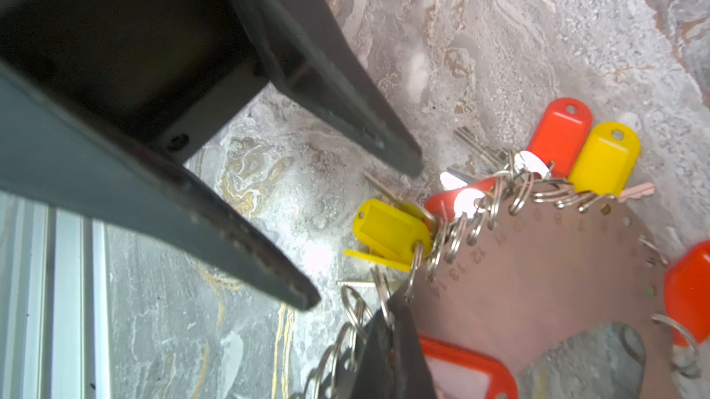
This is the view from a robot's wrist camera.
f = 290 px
- how far left right up down to get on the red tag near <563, 127>
In metres, please. Use a full sentence.
- For a straight-on approach to the red tag near <563, 127>, shift the end effector 0.087 m right and 0.035 m up.
- Could you work out how far sideways the hand must move to line up with the yellow tag near <601, 171> (metres)? Use a full sentence.
- The off-center distance of the yellow tag near <601, 171> from the gripper centerline is 0.099 m right.
- Advance the TCP 0.04 m along its approach direction: would it remain short of the yellow tag near <601, 171>? Write 1 for yes and 0 for no.
- 1
